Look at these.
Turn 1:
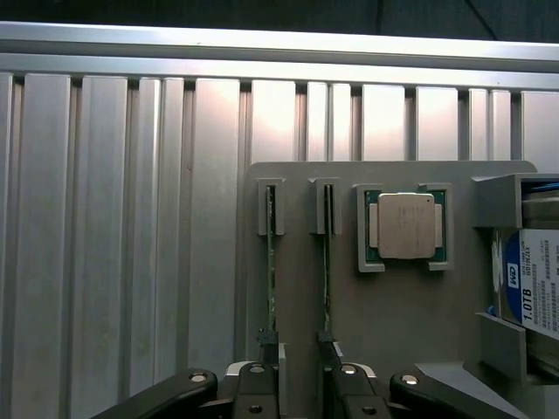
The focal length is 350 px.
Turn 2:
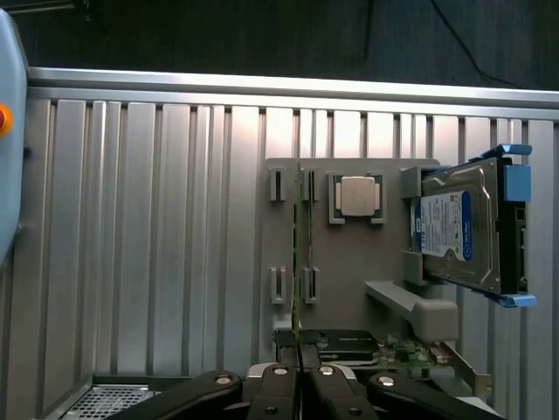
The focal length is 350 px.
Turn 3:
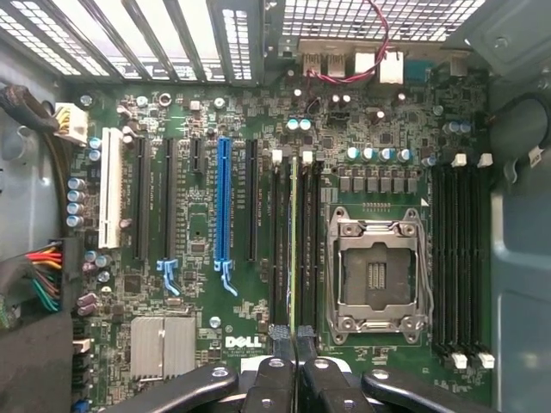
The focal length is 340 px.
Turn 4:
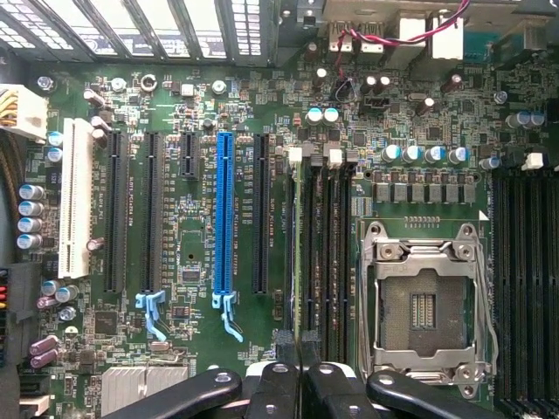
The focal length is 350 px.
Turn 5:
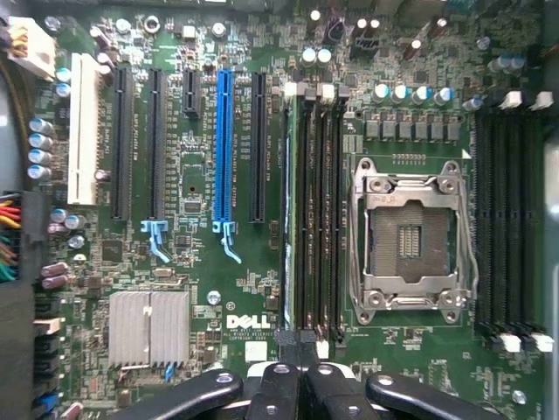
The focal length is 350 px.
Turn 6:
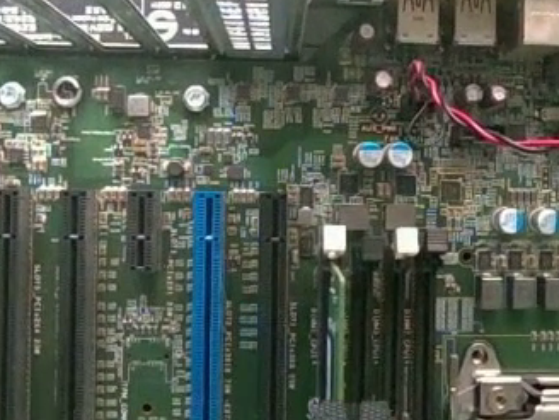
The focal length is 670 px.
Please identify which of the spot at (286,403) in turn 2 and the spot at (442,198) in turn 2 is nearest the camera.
Between the spot at (442,198) in turn 2 and the spot at (286,403) in turn 2, the nearer to the camera turns out to be the spot at (286,403) in turn 2.
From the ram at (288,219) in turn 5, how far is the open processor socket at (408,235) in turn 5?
The vector from the ram at (288,219) in turn 5 to the open processor socket at (408,235) in turn 5 has a length of 7.7 cm.
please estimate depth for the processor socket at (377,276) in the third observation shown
The distance between the lens and the processor socket at (377,276) in the third observation shown is 25.6 cm.
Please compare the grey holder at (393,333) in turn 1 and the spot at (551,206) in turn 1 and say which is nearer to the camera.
Looking at the grey holder at (393,333) in turn 1 and the spot at (551,206) in turn 1, what sits nearer the lens is the spot at (551,206) in turn 1.
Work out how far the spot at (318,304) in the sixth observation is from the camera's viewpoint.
The spot at (318,304) in the sixth observation lies at roughly 22.0 cm from the camera.
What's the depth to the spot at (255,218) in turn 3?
From the lens, the spot at (255,218) in turn 3 is about 25.2 cm away.
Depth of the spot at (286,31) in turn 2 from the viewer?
The camera is separated from the spot at (286,31) in turn 2 by 128.2 cm.
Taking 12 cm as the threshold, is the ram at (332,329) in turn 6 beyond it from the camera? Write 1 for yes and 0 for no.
1
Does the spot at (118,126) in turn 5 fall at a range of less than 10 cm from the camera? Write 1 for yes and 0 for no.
0
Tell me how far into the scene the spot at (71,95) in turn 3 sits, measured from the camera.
The distance between the lens and the spot at (71,95) in turn 3 is 25.2 cm.
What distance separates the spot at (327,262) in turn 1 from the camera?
The camera's distance to the spot at (327,262) in turn 1 comes out to 21.5 cm.
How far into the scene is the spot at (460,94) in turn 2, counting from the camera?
The picture puts the spot at (460,94) in turn 2 at a depth of 41.2 cm.
